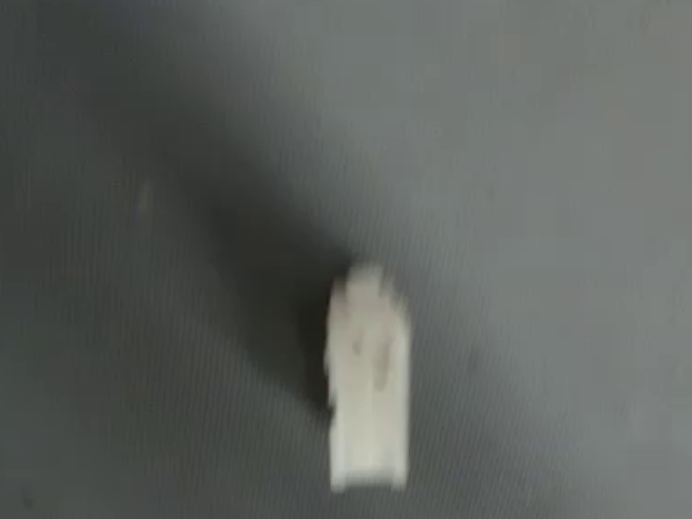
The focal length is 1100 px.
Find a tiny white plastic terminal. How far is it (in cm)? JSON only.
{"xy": [367, 378], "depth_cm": 16.8}
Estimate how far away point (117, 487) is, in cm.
19.7
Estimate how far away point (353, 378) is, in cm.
16.9
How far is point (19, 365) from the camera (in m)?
0.19
